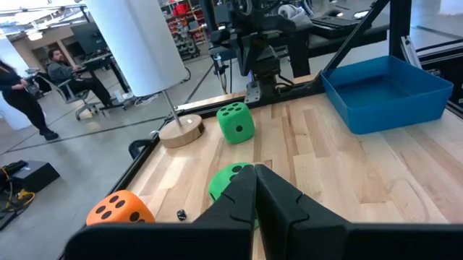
To crop the orange die at 121,208 out of the photo while keeping the bright green die at 234,114, which edge should you trim from: top or bottom? bottom
Taking image rows numbered from the bottom, is the row of the bright green die at 234,114 minus the row of the orange die at 121,208 negative or positive? positive
One statement says the orange die at 121,208 is right of the image centre; another says it is left. Which should be rejected, the first or the second? the first
Which side of the orange die at 121,208 needs a block so the bright green die at 234,114 can't slide sideways into it, left or right, from the camera's view? right
